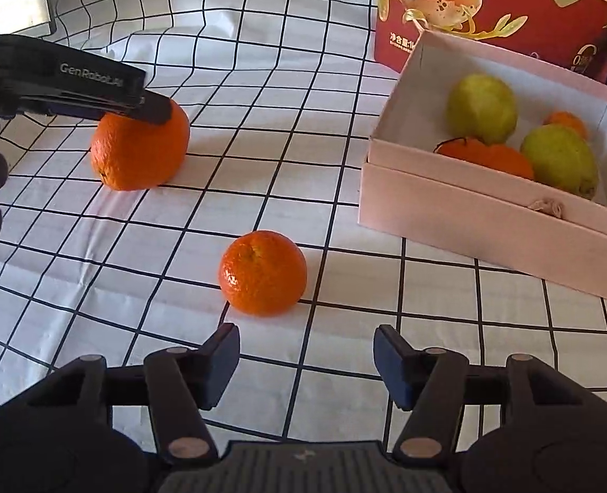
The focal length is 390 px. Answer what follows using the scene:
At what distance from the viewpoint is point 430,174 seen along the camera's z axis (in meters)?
0.200

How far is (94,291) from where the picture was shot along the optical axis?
0.742 feet

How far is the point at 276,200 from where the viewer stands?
270mm

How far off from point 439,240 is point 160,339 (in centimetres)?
17.4

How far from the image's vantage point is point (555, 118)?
27.9 centimetres

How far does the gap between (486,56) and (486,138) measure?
0.096 metres

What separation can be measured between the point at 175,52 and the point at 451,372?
1.443ft

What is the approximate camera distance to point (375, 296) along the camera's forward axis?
219 mm

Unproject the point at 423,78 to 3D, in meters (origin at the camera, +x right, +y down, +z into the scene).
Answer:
(0.113, -0.156, 0.332)

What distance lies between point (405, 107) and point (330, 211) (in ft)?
0.361

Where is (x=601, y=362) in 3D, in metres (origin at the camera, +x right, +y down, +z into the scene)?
(0.177, 0.070, 0.177)

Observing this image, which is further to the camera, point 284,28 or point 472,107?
point 284,28

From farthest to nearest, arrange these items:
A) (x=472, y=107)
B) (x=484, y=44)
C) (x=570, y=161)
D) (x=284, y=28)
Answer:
(x=284, y=28)
(x=484, y=44)
(x=472, y=107)
(x=570, y=161)

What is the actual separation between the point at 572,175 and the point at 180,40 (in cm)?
40.9

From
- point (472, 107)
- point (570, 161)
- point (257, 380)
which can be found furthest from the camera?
point (472, 107)

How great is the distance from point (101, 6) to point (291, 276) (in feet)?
1.545

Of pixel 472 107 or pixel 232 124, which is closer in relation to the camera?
pixel 472 107

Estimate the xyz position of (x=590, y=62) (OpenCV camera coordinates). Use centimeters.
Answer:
(27.5, -17.4, 27.0)

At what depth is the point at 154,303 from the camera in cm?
22.0

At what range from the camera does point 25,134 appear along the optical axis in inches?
13.59

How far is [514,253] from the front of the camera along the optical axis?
0.702 ft

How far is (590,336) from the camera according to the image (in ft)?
0.619
